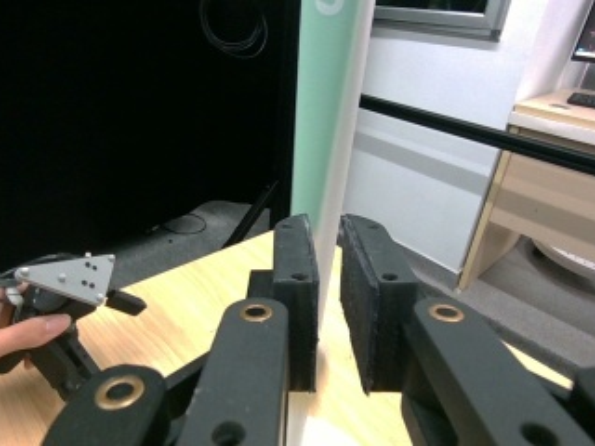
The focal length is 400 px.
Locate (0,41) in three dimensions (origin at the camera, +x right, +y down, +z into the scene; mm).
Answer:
(-786, -481, 1048)

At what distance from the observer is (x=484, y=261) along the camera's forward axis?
1.672 metres

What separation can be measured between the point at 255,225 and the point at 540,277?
1286mm

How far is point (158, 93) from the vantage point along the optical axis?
1427 mm

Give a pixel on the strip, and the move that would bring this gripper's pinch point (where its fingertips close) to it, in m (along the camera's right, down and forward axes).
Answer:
[320,140], offset (-0.002, -0.027, -0.023)

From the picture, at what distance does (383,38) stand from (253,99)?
581 mm

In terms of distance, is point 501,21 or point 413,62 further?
point 413,62

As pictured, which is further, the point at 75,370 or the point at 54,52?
the point at 54,52

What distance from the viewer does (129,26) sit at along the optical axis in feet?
4.122

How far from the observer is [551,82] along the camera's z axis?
145.1cm

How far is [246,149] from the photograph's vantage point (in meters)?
1.834

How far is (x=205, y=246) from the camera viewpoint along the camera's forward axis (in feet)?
5.653

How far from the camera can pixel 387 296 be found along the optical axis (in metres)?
0.076

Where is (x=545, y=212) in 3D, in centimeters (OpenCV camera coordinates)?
(81.1, -3.3, 132.6)

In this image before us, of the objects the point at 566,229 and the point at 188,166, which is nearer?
the point at 566,229

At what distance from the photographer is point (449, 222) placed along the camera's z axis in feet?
5.119

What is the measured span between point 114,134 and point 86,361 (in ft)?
3.887

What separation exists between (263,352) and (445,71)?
5.102 ft
